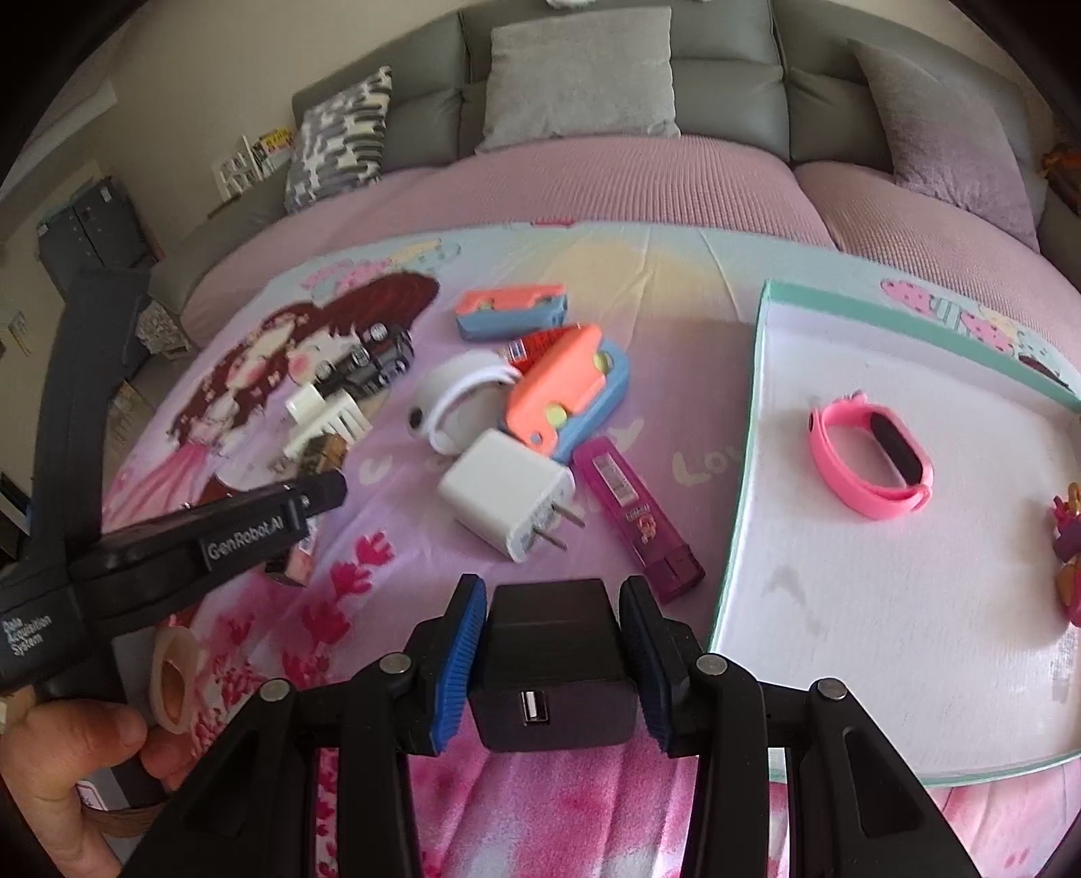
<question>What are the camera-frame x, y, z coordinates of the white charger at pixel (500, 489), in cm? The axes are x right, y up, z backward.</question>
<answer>(-1.9, -0.5, -16.5)</answer>
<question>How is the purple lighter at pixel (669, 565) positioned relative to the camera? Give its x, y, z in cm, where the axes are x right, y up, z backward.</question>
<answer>(4.5, -3.3, -14.7)</answer>
